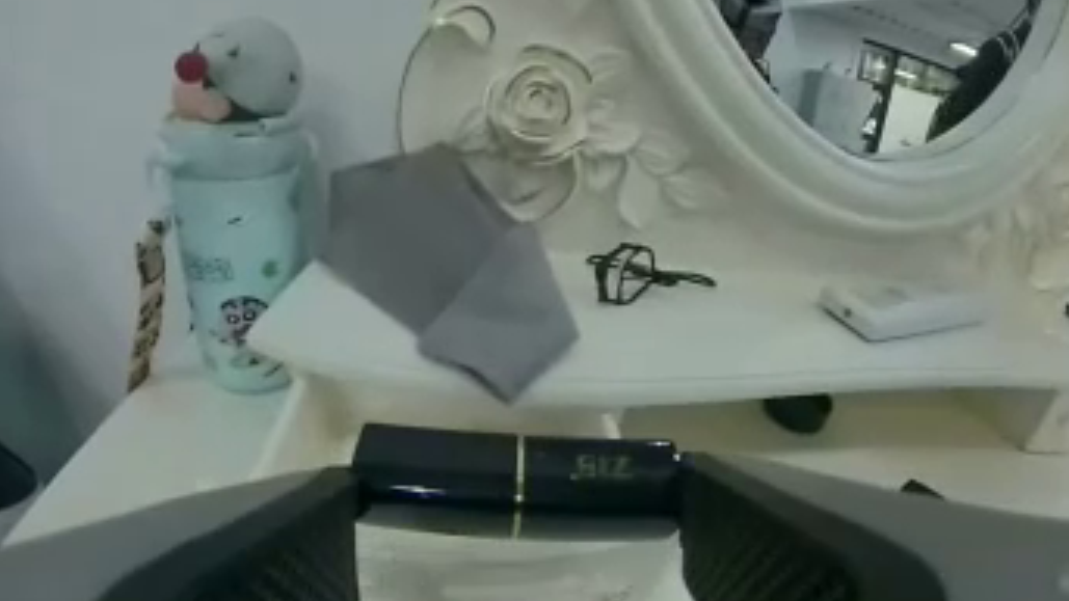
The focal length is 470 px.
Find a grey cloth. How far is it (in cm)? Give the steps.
Position in the image: (422, 241)
Endpoints: (396, 316), (504, 208)
Apparent span = √((504 - 396)² + (316 - 208)²) = 153 px
Real span ≈ 7.9 cm
Distance = focal length × real span / apparent span = 470 × 7.9 / 153 = 24.3 cm
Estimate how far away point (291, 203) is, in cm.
25.7
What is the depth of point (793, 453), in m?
0.280
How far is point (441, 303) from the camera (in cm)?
21.6
